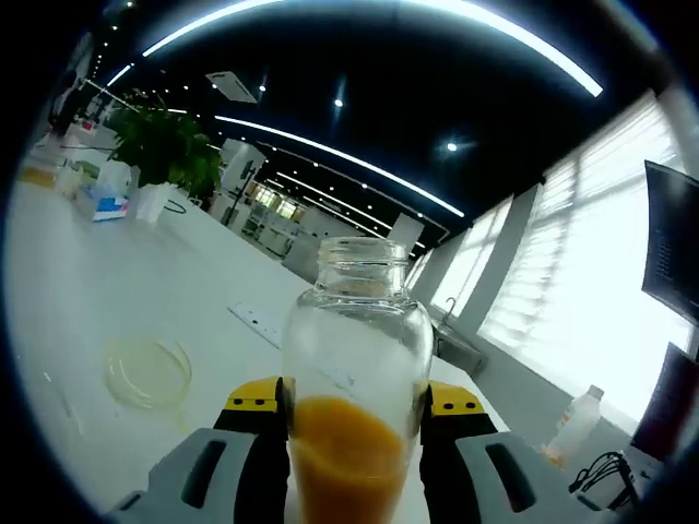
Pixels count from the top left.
- Who is nearer to the camera, the spot at pixel (318, 406) or the spot at pixel (493, 394)?
- The spot at pixel (318, 406) and the spot at pixel (493, 394) differ in depth, and the closer of them is the spot at pixel (318, 406).
- From the spot at pixel (341, 428), how far is the spot at pixel (509, 371)?
- distance from the spot at pixel (341, 428) to the spot at pixel (509, 371) is roughly 1.587 m
- what depth is the spot at pixel (170, 218) at
- The spot at pixel (170, 218) appears at a camera distance of 0.575 m.
